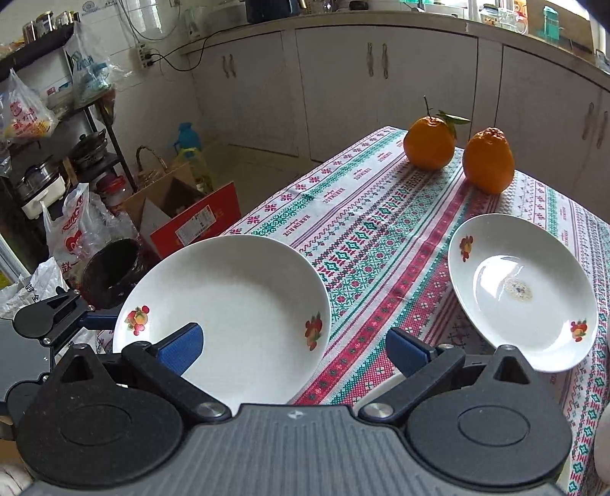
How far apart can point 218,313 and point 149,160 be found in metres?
1.550

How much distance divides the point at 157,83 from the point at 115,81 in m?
0.569

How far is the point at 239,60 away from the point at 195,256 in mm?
1384

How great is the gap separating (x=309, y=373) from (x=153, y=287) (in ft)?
0.548

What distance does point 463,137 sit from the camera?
827 millimetres

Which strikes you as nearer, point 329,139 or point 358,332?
point 358,332

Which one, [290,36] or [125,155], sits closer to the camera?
[290,36]

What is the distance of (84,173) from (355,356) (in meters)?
1.466

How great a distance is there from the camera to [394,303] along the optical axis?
0.233 meters

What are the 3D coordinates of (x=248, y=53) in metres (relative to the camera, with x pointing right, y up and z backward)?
(-0.233, 1.031, -1.117)

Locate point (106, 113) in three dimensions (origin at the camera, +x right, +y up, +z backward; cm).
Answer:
(-82.2, 64.7, -91.4)

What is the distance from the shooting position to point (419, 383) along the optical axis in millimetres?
68

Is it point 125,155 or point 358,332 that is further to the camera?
point 125,155

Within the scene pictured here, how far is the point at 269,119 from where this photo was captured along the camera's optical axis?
135.3 centimetres

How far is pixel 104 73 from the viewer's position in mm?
730

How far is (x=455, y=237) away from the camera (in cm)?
23.3

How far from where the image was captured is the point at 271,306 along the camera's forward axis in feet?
0.784

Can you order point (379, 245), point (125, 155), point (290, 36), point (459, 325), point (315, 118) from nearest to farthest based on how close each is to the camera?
1. point (459, 325)
2. point (379, 245)
3. point (290, 36)
4. point (315, 118)
5. point (125, 155)

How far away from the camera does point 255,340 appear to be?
220mm

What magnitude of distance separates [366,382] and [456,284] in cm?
10.9

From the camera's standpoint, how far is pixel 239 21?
1.062 m

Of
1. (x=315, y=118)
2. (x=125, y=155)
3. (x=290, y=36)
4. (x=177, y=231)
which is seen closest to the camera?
(x=177, y=231)

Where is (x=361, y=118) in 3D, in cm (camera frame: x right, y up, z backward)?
(27.7, 59.3, -105.1)
